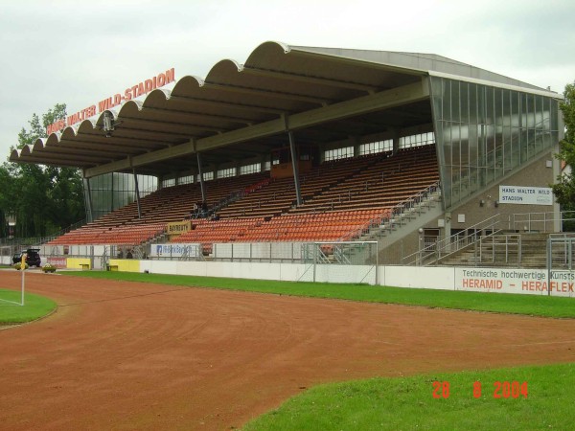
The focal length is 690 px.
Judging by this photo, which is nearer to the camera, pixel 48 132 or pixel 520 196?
pixel 520 196

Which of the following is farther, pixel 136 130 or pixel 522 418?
pixel 136 130

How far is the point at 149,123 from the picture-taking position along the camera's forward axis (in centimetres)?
5381

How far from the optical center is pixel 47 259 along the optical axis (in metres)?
64.6

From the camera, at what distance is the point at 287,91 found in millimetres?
42375

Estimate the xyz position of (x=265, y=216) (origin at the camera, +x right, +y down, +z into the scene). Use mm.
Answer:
(-1568, 105, 50469)

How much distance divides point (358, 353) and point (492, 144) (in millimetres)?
30157

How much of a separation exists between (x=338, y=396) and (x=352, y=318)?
10.5 metres

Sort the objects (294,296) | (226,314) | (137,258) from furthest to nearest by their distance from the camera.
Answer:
(137,258), (294,296), (226,314)

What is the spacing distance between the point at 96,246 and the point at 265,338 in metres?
44.5

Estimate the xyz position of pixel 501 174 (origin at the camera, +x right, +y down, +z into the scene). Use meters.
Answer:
(12.57, -2.39, 40.75)

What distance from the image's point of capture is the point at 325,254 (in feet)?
112

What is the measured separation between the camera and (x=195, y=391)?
9.98m

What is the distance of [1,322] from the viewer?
18.0 m

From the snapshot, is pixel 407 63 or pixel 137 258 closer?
pixel 407 63

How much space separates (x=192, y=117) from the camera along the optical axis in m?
51.5

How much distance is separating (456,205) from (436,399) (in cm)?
3146

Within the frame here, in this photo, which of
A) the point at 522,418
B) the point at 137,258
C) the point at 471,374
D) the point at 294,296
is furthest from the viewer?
the point at 137,258

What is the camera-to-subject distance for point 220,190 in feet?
217

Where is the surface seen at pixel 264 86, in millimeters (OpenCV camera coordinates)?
(-1349, -7723, 41594)

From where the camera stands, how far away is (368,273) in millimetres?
31781

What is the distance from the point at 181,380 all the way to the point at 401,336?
248 inches

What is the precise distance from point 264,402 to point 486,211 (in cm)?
3326
